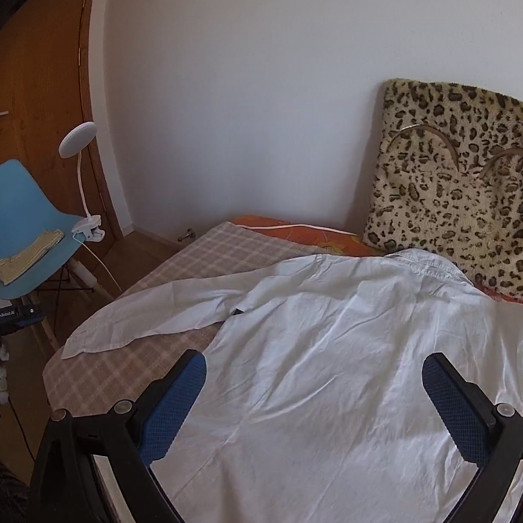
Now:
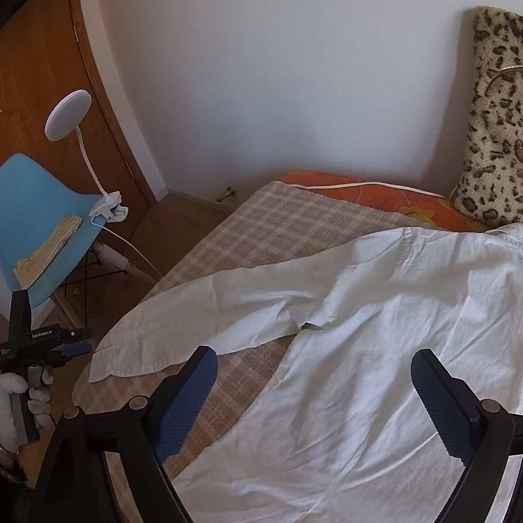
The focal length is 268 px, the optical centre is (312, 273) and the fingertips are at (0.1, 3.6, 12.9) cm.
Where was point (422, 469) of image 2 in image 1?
[315, 410]
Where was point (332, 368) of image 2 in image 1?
[249, 337]
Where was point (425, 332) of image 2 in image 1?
[319, 317]
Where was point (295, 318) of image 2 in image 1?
[228, 308]
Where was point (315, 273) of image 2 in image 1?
[246, 282]
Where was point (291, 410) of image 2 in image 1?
[218, 368]
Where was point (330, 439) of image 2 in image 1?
[244, 385]
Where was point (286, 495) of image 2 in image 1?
[209, 427]
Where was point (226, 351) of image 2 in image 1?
[177, 330]
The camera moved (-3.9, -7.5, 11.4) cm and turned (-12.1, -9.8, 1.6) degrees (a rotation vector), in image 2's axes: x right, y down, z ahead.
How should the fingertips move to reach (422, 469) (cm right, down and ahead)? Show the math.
In image 1: (315, 410)
Lens distortion: too large to triangulate
Depth by eye ≈ 16.3 cm
Right of the camera ≈ 9.0 cm
Down from the camera ≈ 16.1 cm
Offset = (right, down, depth) − fingertips = (9.0, 16.1, 16.3) − (0.1, 3.6, 12.9) = (8.9, 12.5, 3.4) cm
Would closing now pinch that exact spot? no
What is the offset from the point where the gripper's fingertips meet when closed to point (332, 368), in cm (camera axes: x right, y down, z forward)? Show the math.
In image 1: (249, 337)
Lens distortion: small
With the camera's turn undone = (249, 337) rotated by (12.1, 9.8, -1.6) degrees = (298, 279)
Disparity in y = 279 − 368 = -89 px
Pixels from centre = 279 − 273 = 6 px
Depth = (focal length × move down − pixels from centre × move ahead) ÷ disparity = (268 × (-7.5) − 6 × 11.4) ÷ (-89) = (-2010 − 68.4) ÷ (-89) = -2078.4 ÷ (-89) = 23.4 cm
Right of the camera ≈ 1.8 cm
Down from the camera ≈ 8.7 cm
Offset = (right, down, depth) − fingertips = (1.8, 8.7, 23.4) − (0.1, 3.6, 12.9) = (1.7, 5.1, 10.5) cm
Would closing now pinch that exact spot? no
